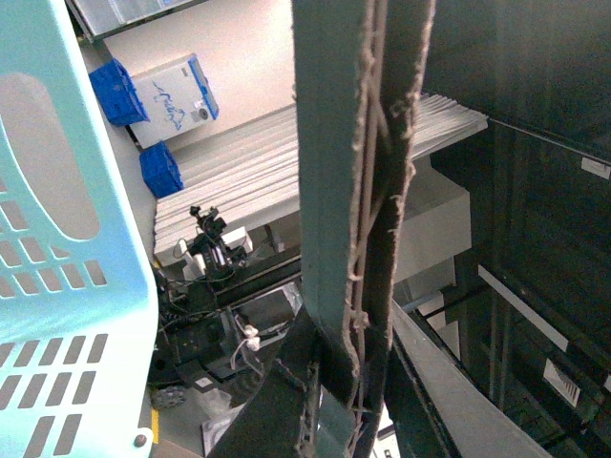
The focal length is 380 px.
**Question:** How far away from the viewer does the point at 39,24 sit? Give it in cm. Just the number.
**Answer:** 18.1

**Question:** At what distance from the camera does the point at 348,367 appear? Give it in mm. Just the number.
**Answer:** 74

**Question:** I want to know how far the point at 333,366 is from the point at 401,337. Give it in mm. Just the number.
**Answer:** 15

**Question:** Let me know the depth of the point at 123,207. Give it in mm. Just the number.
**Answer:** 232

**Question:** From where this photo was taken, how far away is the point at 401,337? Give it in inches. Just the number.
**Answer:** 3.1

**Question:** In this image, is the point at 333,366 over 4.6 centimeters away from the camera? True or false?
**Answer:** true

